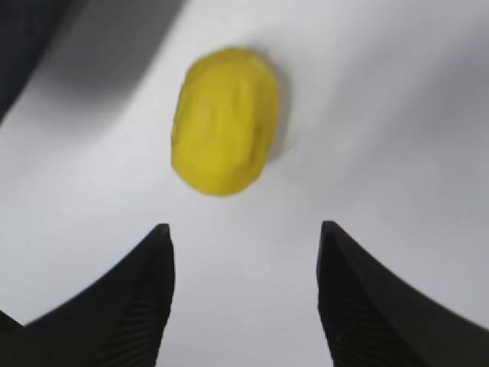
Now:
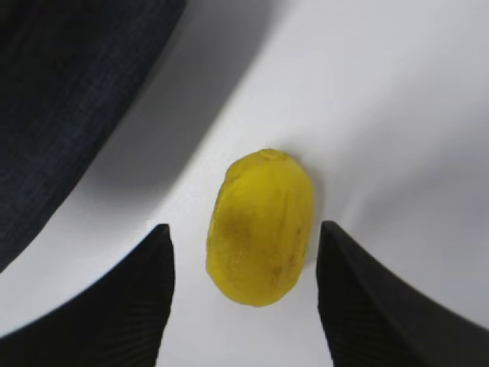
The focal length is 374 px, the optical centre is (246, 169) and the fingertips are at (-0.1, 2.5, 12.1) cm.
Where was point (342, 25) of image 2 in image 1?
out of view
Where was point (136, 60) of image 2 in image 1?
out of view
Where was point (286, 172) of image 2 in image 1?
[248, 72]
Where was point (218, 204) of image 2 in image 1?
[177, 109]
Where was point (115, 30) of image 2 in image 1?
out of view
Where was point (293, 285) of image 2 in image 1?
[257, 177]
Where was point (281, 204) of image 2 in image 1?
[241, 106]
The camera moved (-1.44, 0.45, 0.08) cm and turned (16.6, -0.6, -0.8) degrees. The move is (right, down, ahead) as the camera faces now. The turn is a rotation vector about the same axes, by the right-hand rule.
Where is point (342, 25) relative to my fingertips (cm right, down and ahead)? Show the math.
Same point in image 1: out of view, so can't triangulate
Estimated depth ≈ 18.7 cm
Right of the camera = (x - centre x) × depth / focal length = (342 - 246) × 18.7 / 374 = 4.8 cm
Down from the camera = (y - centre y) × depth / focal length = (25 - 169) × 18.7 / 374 = -7.2 cm
From the fingertips = (right, down, depth) - fingertips = (4.8, -7.2, 18.7) - (-0.1, 2.5, 12.1) = (4.9, -9.7, 6.6) cm
Is that point where the fingertips would close? no
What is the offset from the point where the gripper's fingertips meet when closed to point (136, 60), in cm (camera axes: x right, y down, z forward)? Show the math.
Same point in image 1: out of view, so can't triangulate
Estimated depth ≈ 15.4 cm
Right of the camera = (x - centre x) × depth / focal length = (136 - 246) × 15.4 / 374 = -4.5 cm
Down from the camera = (y - centre y) × depth / focal length = (60 - 169) × 15.4 / 374 = -4.5 cm
From the fingertips = (right, down, depth) - fingertips = (-4.5, -4.5, 15.4) - (-0.1, 2.5, 12.1) = (-4.4, -7.0, 3.3) cm
Is that point where the fingertips would close? no
